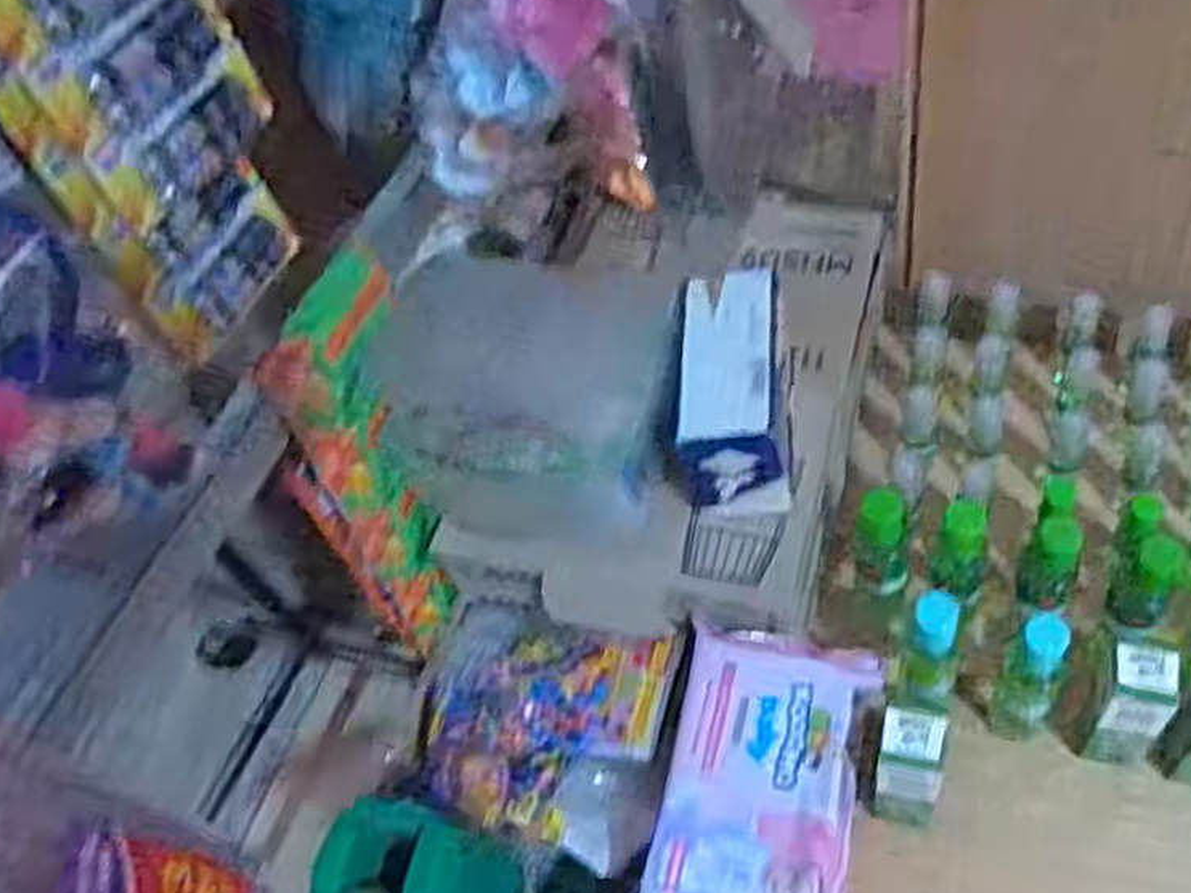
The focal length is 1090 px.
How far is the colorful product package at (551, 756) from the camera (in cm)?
59.6
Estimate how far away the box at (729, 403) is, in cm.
59.4
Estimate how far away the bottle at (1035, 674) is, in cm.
57.0
